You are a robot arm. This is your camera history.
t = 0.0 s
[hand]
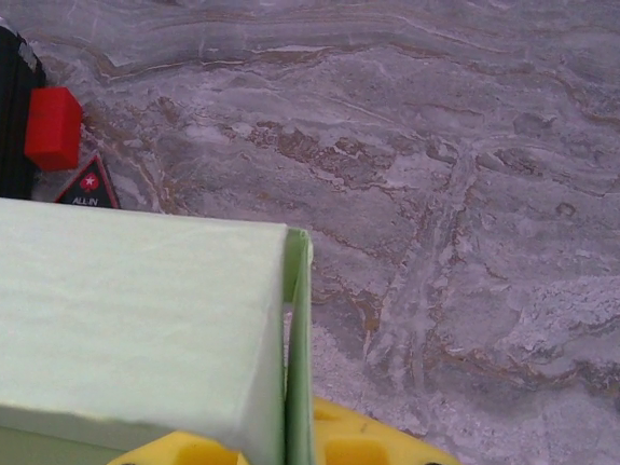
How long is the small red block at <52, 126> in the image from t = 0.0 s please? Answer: 6.9cm
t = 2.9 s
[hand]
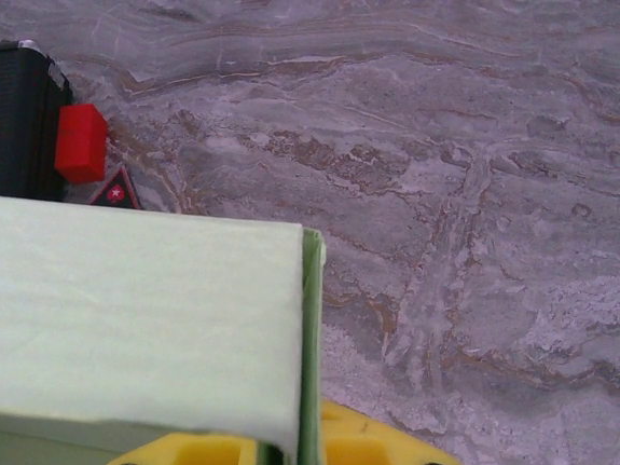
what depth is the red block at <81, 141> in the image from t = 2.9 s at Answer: 35.0cm
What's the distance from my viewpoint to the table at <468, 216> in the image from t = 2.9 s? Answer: 33.6cm
